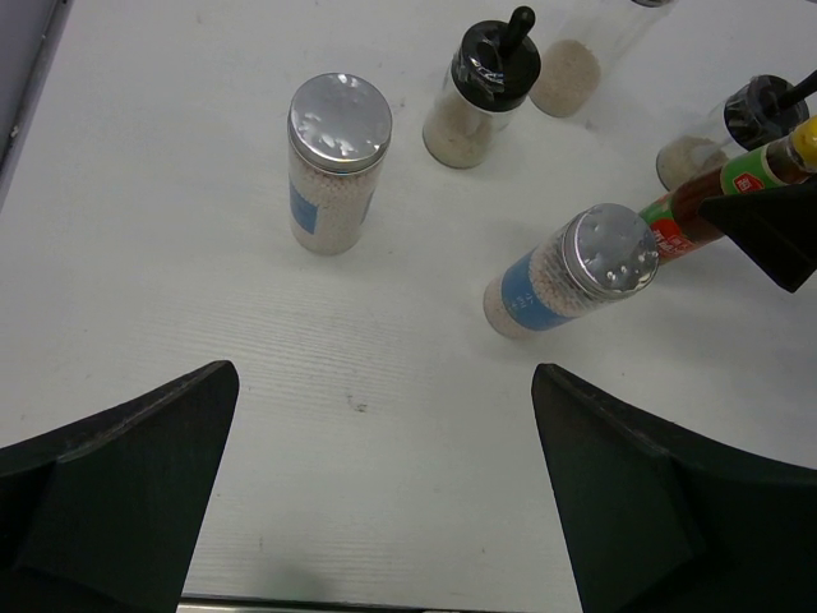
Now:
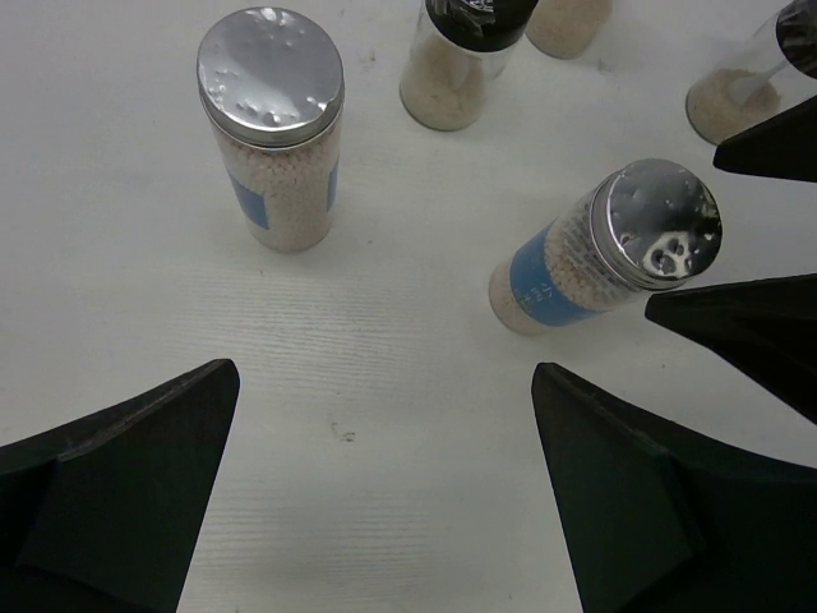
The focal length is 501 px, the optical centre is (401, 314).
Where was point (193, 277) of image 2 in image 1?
[245, 268]
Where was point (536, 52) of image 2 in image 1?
[536, 110]
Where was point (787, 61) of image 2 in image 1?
[731, 137]
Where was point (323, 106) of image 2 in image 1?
[377, 147]
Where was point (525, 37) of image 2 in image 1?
[527, 98]
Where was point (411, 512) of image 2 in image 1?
[408, 474]
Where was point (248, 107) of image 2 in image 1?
[324, 143]
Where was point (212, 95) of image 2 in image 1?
[299, 132]
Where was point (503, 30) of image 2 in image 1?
[510, 97]
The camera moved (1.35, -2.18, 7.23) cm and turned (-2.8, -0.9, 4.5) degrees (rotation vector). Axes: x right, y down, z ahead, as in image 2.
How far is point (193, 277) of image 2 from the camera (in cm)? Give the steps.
Same point in image 1: (245, 268)
Lens distortion: small
With the camera's turn undone = (245, 268) rotated by (2.8, 0.9, -4.5) degrees = (249, 256)
Shift in x = 249 - 193 = 56 px
Pixels from centre = 249 - 401 = -152 px
Depth = (focal length · move right - pixels from centre · move ahead) / shift = (501 · 1.35 - (-152) · 7.23) / 56 = (676.35 - (-1098.96)) / 56 = 1775.31 / 56 = 31.7 cm
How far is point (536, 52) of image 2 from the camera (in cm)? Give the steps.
Same point in image 1: (536, 110)
Lens distortion: small
With the camera's turn undone = (536, 110) rotated by (2.8, 0.9, -4.5) degrees = (530, 69)
Shift in y = 69 - 52 = 17 px
Pixels from centre = 69 - 314 = -245 px
Depth = (focal length · move down - pixels from centre · move ahead) / shift = (501 · (-2.18) - (-245) · 7.23) / 17 = (-1092.18 - (-1771.35)) / 17 = 679.17 / 17 = 40.0 cm
